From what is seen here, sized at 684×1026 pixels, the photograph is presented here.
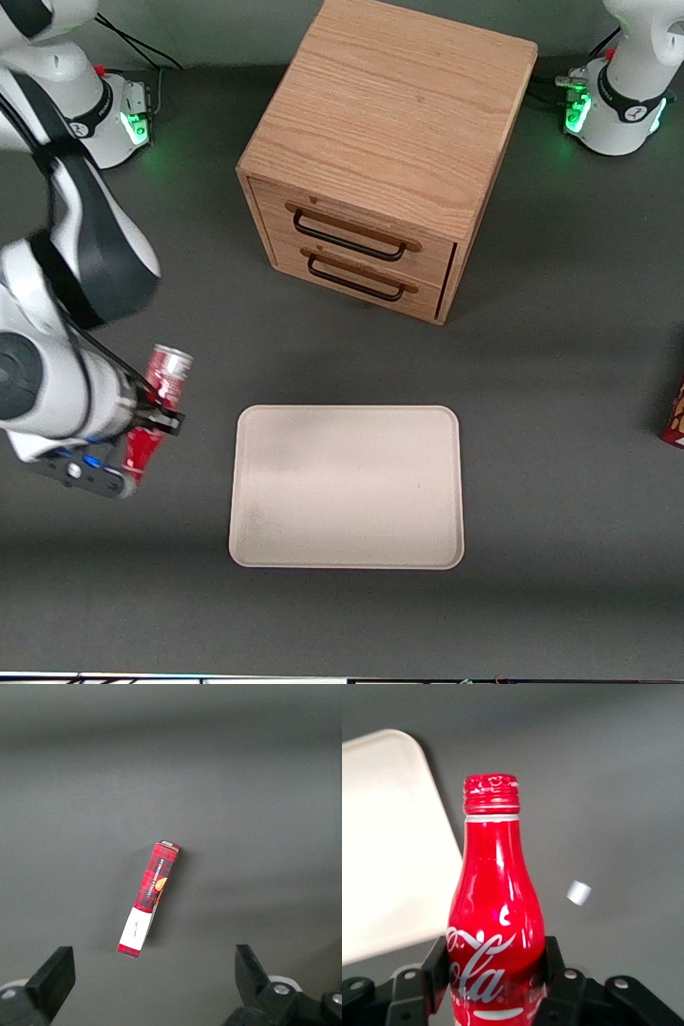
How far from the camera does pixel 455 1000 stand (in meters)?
0.136

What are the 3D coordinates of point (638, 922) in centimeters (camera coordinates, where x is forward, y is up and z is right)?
(40.4, -10.1, 18.5)

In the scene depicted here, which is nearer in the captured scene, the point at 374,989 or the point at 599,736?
the point at 374,989

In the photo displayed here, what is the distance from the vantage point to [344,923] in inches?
14.82

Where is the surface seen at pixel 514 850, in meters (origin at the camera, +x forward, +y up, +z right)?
(0.133, 0.002, 0.001)

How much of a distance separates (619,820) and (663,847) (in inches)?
2.97

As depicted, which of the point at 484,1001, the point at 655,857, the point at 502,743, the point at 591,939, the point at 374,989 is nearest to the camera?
the point at 374,989

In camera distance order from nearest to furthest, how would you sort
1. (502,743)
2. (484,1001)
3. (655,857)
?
(484,1001)
(502,743)
(655,857)

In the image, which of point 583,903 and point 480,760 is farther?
point 583,903

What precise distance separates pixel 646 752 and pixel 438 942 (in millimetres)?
341

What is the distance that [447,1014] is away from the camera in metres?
0.427

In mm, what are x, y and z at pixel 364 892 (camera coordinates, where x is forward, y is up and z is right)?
(368, -51, -200)

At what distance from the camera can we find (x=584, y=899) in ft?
1.280

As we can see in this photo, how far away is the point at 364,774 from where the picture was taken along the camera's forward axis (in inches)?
13.11

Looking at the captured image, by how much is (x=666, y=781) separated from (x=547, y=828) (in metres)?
0.167

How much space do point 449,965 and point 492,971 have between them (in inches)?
0.98

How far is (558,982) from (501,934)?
0.034 meters

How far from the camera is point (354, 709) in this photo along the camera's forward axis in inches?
12.46

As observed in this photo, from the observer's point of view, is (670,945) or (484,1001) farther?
(670,945)

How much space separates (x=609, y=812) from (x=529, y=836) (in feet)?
0.363

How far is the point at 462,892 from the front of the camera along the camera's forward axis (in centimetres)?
13.3

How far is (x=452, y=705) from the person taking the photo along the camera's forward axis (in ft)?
1.056

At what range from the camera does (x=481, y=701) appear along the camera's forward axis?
32.2cm
